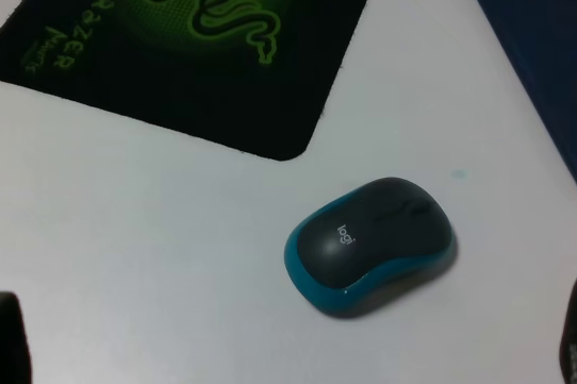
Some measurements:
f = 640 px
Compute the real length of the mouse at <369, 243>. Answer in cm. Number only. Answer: 9.3
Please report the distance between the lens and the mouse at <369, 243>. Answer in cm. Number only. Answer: 33.7
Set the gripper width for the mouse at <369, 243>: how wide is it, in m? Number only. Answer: 0.054
